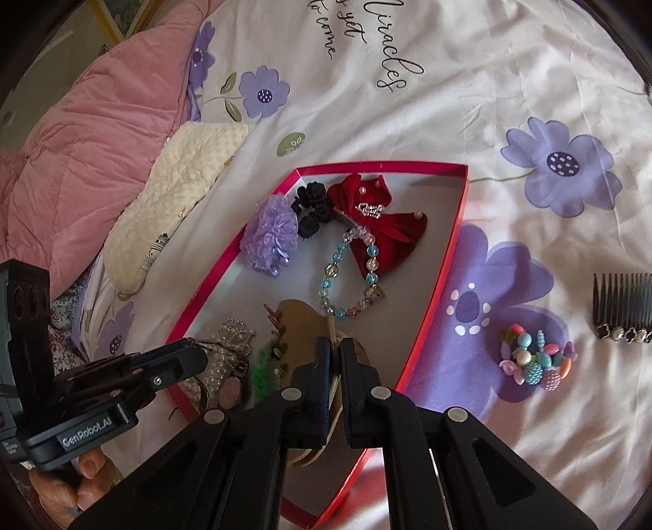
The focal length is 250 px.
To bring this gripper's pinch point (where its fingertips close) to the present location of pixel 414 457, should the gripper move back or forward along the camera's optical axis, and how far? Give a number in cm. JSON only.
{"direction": "back", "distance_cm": 7.9}

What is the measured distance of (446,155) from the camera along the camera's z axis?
0.753 ft

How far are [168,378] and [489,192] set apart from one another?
0.982 feet

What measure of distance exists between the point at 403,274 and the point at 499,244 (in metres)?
0.088

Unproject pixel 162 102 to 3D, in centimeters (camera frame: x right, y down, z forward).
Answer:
(-43.0, -45.4, 40.8)

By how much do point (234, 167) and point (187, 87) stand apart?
0.388 meters

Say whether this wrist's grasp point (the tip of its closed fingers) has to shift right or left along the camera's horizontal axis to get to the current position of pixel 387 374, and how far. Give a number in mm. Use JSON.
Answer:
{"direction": "right", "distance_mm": 33}

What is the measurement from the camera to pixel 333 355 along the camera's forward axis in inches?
4.60

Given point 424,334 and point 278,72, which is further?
point 278,72

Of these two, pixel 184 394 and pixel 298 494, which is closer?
pixel 298 494

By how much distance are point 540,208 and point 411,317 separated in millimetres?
176

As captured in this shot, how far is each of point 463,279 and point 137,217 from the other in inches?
22.30

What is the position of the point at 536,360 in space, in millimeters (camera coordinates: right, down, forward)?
(124, 49, 109)

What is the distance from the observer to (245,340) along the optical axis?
0.650ft

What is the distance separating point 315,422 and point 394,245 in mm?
143

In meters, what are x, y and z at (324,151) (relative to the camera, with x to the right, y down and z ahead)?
(-0.010, -0.180, 0.318)

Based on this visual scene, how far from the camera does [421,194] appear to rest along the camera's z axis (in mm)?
216

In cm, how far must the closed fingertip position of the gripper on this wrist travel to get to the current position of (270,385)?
5.8

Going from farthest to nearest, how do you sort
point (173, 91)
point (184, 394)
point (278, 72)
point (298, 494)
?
1. point (173, 91)
2. point (278, 72)
3. point (184, 394)
4. point (298, 494)

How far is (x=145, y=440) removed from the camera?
153 mm

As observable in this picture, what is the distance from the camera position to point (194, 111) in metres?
0.512

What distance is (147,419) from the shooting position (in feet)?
0.538

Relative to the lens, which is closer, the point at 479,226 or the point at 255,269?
the point at 479,226

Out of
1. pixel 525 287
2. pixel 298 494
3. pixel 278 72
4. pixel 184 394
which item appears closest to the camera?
pixel 298 494

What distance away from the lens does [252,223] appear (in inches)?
8.88

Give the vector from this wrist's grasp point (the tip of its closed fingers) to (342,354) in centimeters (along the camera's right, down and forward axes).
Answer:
(0.4, -0.4, -2.2)

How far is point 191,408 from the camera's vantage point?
0.538 feet
